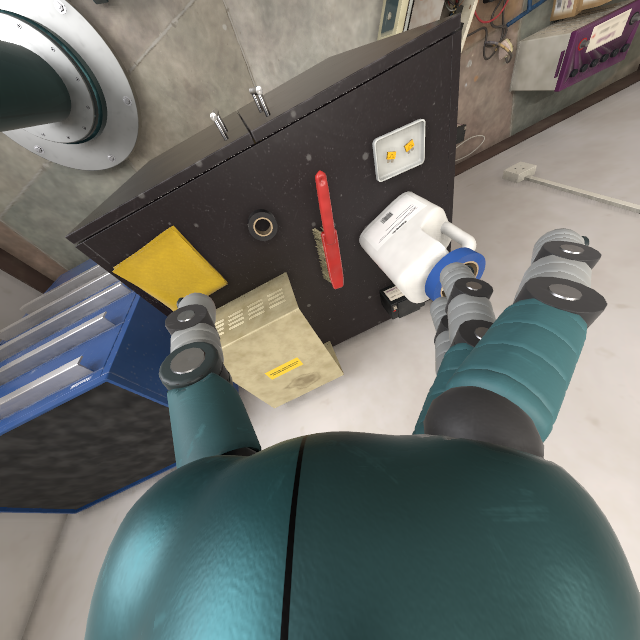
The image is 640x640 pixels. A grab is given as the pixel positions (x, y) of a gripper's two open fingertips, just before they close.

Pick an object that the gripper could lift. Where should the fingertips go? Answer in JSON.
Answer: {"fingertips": [[316, 240], [339, 232]]}

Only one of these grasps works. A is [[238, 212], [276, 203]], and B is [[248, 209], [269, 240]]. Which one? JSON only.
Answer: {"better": "B", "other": "slips"}

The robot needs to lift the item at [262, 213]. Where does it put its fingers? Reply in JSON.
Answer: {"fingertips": [[244, 228], [280, 219]]}

